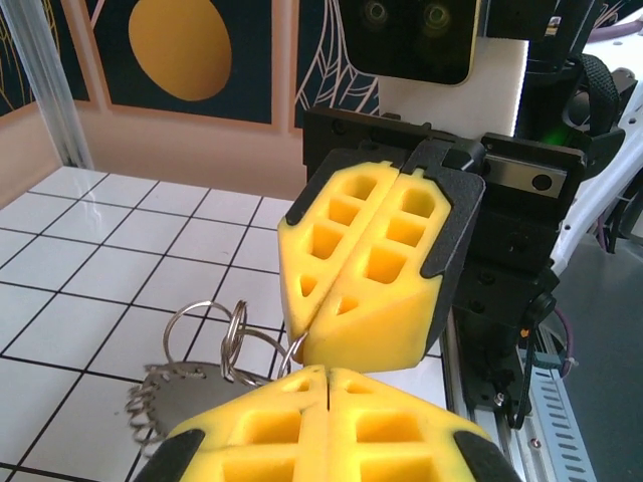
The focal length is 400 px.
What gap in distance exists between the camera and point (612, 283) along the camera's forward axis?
61.3cm

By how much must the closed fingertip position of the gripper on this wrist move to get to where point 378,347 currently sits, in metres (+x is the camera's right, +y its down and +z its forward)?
(0.014, -0.006, 0.012)

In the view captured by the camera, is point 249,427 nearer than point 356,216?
Yes

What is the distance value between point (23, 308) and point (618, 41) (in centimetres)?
65.7

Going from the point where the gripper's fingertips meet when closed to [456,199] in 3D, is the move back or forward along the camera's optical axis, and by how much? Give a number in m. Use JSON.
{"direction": "forward", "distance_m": 0.022}

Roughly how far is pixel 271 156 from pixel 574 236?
0.526m

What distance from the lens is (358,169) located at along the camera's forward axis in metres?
0.129

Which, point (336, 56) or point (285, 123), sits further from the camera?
point (285, 123)

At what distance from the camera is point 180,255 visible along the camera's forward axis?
59.1 centimetres

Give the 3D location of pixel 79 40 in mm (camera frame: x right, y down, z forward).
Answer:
(-416, -352, 683)

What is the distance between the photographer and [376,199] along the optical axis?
12.0 centimetres

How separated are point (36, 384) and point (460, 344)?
48.0 cm

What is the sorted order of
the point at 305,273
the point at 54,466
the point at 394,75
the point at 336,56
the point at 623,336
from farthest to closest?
1. the point at 336,56
2. the point at 623,336
3. the point at 54,466
4. the point at 394,75
5. the point at 305,273

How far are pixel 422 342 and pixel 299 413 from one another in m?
0.051

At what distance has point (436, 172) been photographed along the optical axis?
0.404 feet

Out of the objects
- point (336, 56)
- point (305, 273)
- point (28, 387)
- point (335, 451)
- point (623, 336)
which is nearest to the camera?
point (335, 451)

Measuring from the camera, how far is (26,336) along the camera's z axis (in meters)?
0.461

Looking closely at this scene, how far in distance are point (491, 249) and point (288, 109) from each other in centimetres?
61.1

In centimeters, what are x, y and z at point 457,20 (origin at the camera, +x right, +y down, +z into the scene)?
(3.8, -6.1, 10.7)

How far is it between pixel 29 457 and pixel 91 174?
1.738 ft

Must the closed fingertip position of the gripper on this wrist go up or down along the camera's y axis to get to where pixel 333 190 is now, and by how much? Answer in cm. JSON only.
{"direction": "up", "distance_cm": 5.1}

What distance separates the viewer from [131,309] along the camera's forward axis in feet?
1.655

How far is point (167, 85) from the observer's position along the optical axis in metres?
0.707

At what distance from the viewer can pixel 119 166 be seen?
817 mm

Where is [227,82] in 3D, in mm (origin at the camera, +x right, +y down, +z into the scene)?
(-160, -279, 688)

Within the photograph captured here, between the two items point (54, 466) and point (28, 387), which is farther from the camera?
point (28, 387)

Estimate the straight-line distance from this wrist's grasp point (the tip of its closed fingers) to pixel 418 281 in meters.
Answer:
0.035
